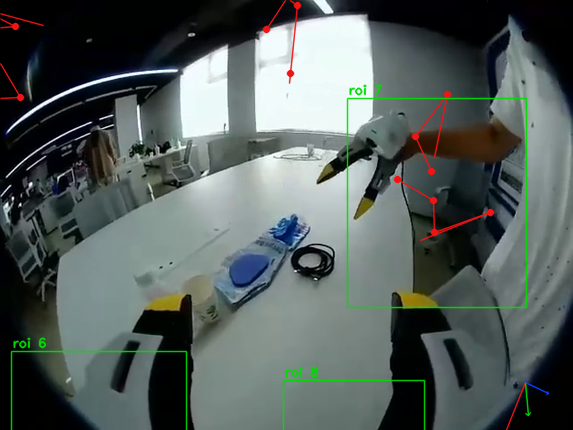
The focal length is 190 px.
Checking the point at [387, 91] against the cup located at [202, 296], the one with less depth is the cup located at [202, 296].
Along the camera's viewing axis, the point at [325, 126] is 2.3 meters out.
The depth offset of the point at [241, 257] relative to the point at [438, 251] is -1.0 meters.
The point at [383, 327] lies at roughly 0.3 meters from the camera.
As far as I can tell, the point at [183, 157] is 3.0 meters from the camera.
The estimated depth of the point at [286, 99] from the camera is 2.4 meters.
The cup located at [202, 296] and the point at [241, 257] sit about 0.2 meters from each other.
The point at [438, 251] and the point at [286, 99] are 2.8 meters apart.
